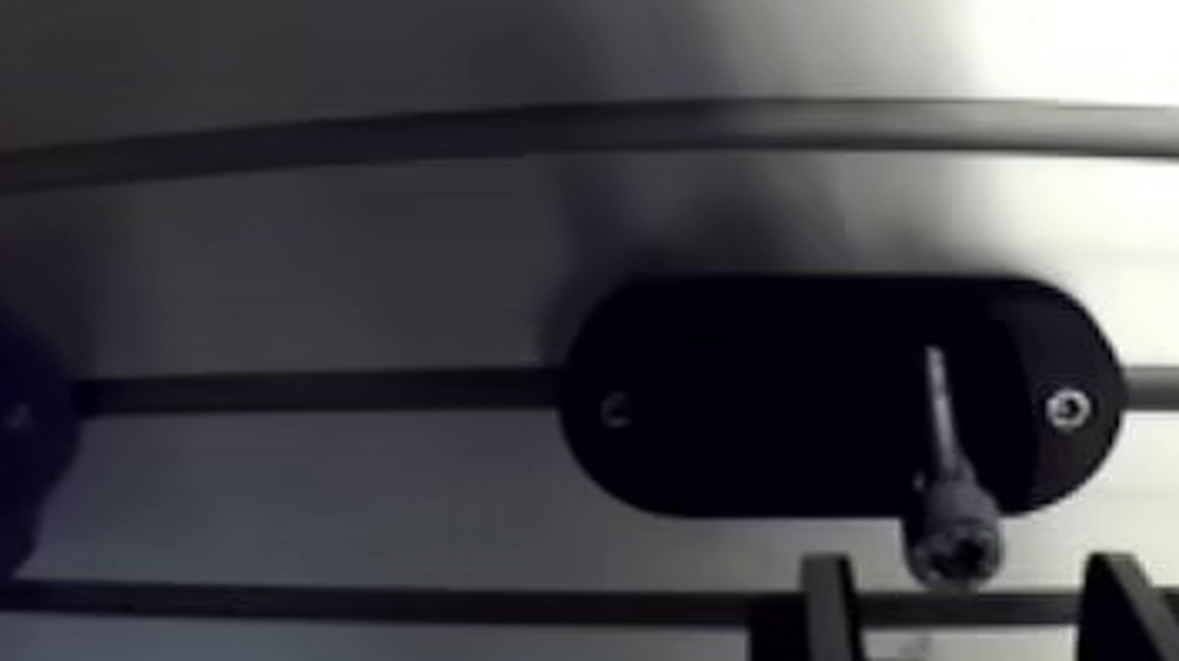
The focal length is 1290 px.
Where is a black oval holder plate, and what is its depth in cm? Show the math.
Pixel: (739, 382)
Endpoints: (559, 395), (1123, 395)
Size in pixels = 1123 − 559 = 564 px
Physical size ≈ 10.3 cm
Depth = focal length × physical size ÷ size in pixels = 1290 × 10.3 ÷ 564 = 23.6 cm
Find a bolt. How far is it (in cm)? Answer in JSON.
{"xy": [1067, 408], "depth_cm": 23.1}
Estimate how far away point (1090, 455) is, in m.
0.233
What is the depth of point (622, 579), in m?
0.261
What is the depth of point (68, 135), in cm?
21.9
